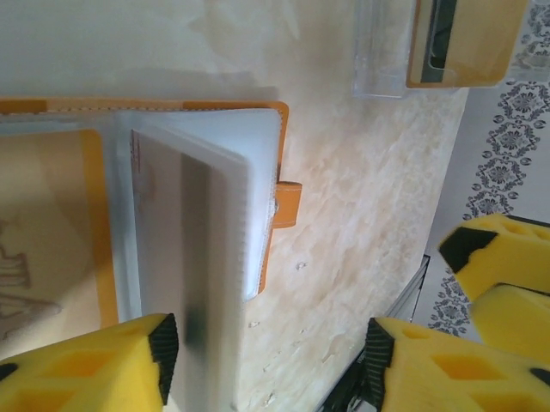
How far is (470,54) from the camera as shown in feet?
0.65

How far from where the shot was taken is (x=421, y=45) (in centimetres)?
20.1

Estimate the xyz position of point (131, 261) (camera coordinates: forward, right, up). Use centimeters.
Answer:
(11.2, -4.6, -1.7)

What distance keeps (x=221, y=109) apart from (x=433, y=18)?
146 mm

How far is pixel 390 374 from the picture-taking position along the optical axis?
0.08 metres

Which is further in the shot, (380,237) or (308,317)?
(380,237)

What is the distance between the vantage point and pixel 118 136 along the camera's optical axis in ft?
0.33

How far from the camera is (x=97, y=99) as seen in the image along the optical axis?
9.7 cm

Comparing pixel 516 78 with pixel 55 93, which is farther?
pixel 516 78

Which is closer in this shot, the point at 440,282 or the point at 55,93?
the point at 55,93

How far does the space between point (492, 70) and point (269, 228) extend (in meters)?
0.17

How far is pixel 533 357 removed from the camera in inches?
3.63

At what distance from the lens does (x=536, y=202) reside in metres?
0.55

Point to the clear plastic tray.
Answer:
(378, 60)

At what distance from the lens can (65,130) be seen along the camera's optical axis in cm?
9.1

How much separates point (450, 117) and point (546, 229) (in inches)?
14.52

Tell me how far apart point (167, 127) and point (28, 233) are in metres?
0.05

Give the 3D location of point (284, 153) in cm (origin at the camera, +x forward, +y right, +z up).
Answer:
(17.8, 0.8, 2.9)
